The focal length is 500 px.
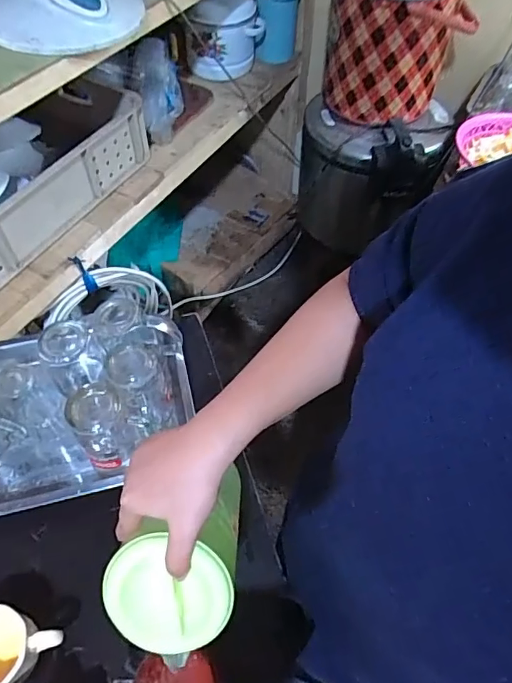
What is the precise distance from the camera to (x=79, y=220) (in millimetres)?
972

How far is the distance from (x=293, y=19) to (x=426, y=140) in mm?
527

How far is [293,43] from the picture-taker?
1385 millimetres

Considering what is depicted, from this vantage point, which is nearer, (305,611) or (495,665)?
(495,665)

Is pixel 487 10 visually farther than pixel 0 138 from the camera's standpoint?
Yes

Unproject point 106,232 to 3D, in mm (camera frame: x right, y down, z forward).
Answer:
(-293, -214, 966)

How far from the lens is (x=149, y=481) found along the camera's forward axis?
407 mm

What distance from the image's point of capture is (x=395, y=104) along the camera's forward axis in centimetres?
113.4

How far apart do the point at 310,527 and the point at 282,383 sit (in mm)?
118

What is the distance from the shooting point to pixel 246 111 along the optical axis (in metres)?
1.260

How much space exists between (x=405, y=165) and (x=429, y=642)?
103.5 centimetres

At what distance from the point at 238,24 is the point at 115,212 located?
609mm

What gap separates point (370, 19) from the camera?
3.268 ft

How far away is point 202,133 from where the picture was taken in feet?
3.818

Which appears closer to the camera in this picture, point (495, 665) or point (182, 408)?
point (495, 665)

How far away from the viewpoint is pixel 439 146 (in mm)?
1155

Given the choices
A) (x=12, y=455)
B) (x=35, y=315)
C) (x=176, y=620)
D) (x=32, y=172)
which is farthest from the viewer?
(x=32, y=172)

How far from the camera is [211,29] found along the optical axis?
1174 mm

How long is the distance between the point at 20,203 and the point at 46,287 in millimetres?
153

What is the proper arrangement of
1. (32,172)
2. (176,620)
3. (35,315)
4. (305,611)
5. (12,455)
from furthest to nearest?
(32,172) → (35,315) → (12,455) → (305,611) → (176,620)

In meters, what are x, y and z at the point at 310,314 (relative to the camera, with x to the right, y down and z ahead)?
(0.051, -0.025, 0.462)

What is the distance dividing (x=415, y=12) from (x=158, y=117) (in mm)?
579

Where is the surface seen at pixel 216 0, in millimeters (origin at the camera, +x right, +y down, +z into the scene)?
(-91, -782, 1111)
